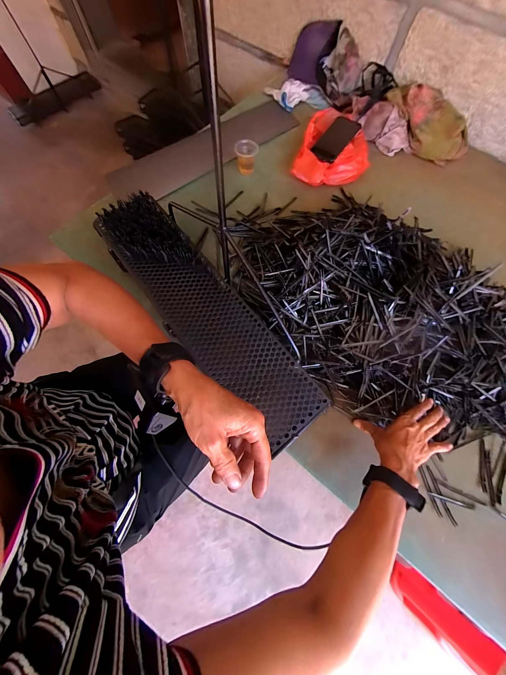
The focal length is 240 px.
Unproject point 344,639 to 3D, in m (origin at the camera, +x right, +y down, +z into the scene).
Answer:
(0.083, 0.272, 0.215)

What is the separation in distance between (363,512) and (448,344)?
1.107 ft

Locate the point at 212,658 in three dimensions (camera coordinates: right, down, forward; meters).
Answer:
(-0.034, 0.267, 0.199)

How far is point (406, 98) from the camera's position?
2.296 ft

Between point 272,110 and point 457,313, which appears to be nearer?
point 457,313

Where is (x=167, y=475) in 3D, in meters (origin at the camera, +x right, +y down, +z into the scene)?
(-0.169, 0.271, 0.472)

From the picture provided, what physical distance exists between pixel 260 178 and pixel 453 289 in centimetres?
55.5

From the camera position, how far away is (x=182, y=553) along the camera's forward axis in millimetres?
856

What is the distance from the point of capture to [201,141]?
0.72 m

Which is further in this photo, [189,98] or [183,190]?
[189,98]

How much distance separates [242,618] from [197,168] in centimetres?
96.7

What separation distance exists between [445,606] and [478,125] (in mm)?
1366

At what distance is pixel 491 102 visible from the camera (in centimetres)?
66.1

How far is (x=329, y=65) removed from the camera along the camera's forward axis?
80.6 centimetres

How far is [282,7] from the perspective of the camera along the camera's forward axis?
2.532ft

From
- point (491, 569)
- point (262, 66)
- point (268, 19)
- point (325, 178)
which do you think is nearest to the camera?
point (491, 569)

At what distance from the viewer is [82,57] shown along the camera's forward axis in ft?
4.70

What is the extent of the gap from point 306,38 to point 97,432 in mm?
1288

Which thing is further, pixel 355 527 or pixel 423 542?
pixel 423 542

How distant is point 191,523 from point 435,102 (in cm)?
154.4

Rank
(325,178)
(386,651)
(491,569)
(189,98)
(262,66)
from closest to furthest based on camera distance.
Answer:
(491,569), (325,178), (386,651), (262,66), (189,98)

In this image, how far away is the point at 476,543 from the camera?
15.82 inches

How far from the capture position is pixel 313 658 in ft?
0.67
